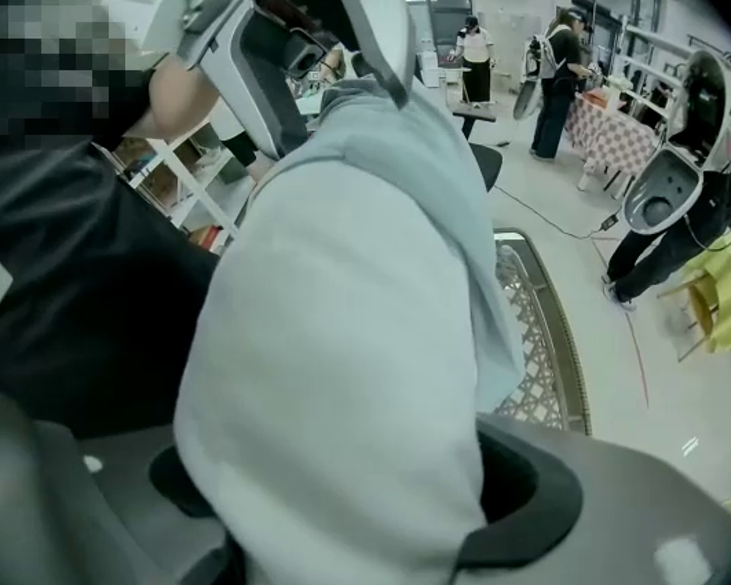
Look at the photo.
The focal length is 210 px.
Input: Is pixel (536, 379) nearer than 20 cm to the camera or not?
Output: no
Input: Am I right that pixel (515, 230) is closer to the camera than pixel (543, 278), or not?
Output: no
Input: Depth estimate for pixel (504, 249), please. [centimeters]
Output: I'd estimate 47.7 cm.
